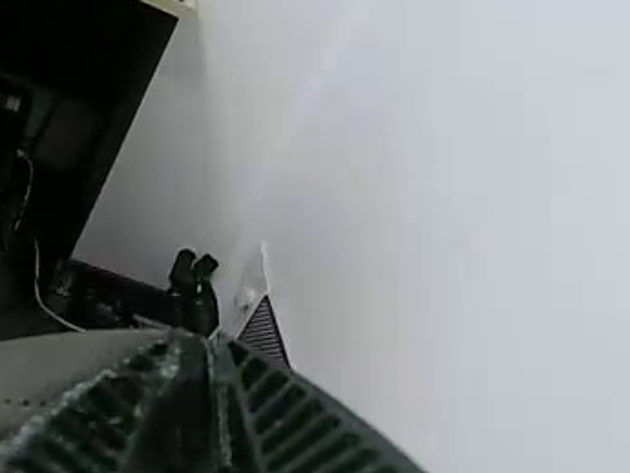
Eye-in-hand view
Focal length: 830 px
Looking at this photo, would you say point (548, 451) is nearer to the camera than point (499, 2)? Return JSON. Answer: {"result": true}
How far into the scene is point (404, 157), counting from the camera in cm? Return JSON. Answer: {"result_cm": 88.9}
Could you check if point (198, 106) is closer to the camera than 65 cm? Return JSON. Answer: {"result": false}
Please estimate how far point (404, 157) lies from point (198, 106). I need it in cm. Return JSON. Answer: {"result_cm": 44.4}
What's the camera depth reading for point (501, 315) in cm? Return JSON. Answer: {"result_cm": 68.0}
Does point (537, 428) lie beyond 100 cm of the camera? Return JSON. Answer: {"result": false}
